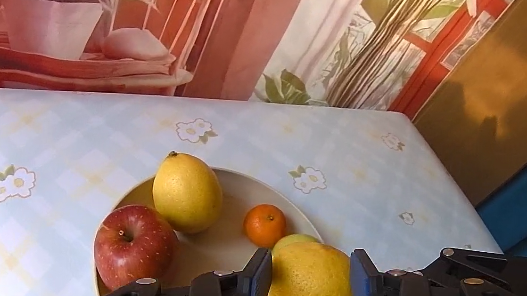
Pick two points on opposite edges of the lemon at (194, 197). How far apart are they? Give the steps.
Actual size ≈ 5.8 cm
Edge pixels: (153, 178), (221, 210)
Size in the image = √((221 − 153)² + (210 − 178)²) = 75 px
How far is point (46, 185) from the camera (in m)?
0.24
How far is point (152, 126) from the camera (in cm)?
33.9
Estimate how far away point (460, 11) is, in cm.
54.5
